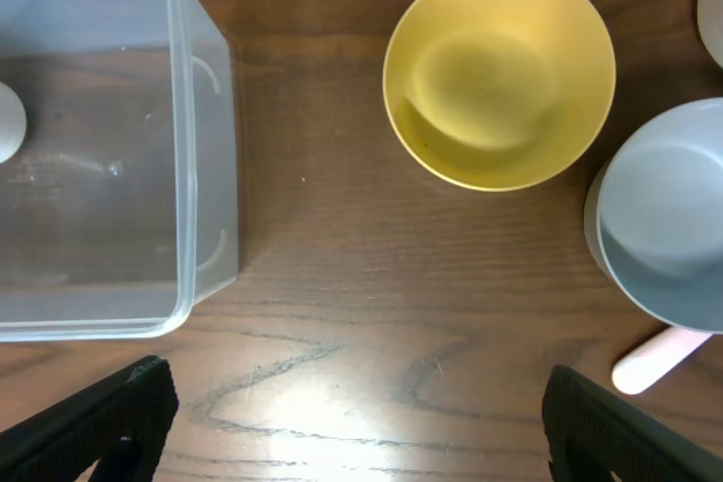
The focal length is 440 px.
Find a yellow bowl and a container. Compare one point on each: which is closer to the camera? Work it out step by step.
Yellow bowl: at (501, 68), depth ≈ 26.8 cm
Container: at (81, 232), depth ≈ 29.7 cm
Depths: 26.8 < 29.7
Closer: yellow bowl
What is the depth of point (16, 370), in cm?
30.5
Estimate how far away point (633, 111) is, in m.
0.263
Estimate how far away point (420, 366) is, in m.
0.279
